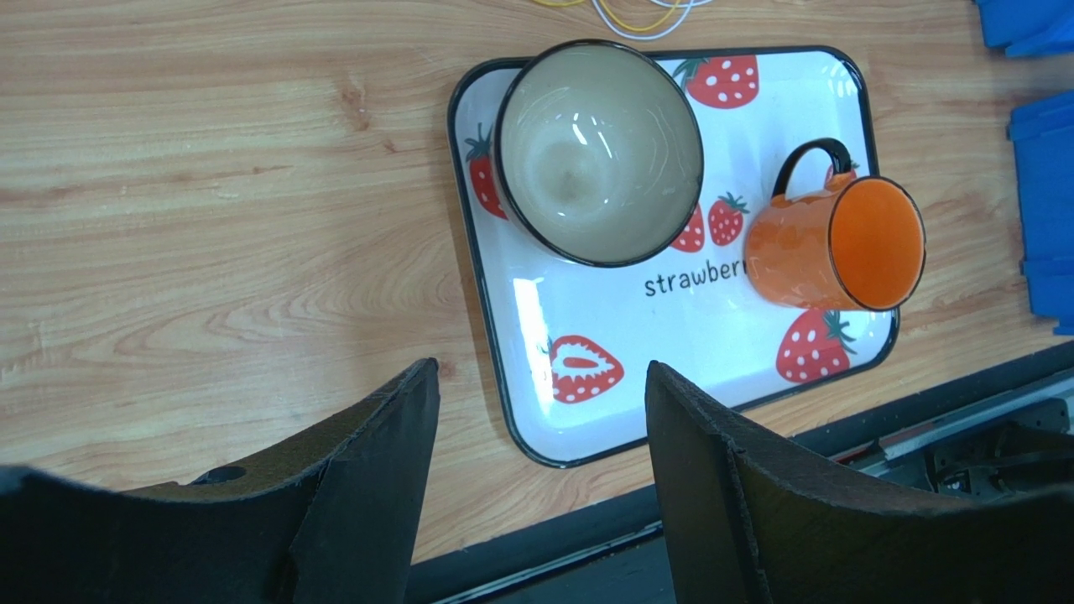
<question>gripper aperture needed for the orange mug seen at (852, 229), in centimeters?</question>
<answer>Maybe 11.1 cm.</answer>
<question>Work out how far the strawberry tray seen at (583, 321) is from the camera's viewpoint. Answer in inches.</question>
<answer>Roughly 14.7 in from the viewpoint.</answer>
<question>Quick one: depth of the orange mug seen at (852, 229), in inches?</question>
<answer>That's 15.3 in.</answer>
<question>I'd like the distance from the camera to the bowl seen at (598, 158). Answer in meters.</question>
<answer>0.363 m.</answer>
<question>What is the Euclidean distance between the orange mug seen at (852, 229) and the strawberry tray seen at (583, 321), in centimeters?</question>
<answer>roughly 20.6 cm</answer>
